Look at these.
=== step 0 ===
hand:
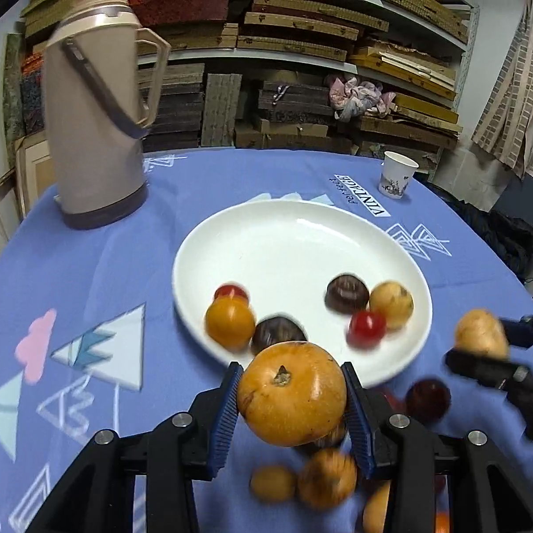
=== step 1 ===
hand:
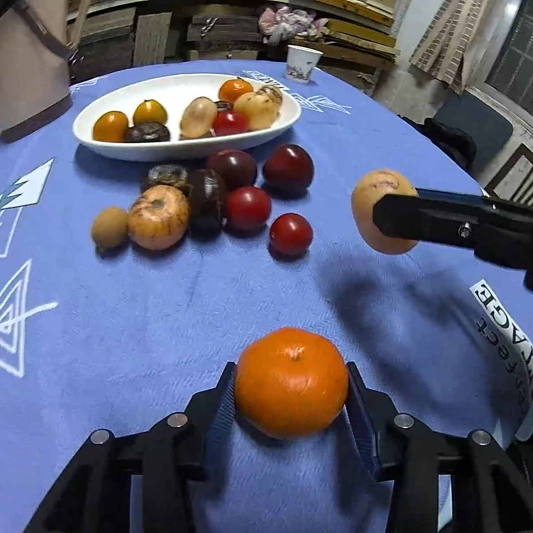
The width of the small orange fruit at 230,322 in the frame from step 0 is 3.8 centimeters.
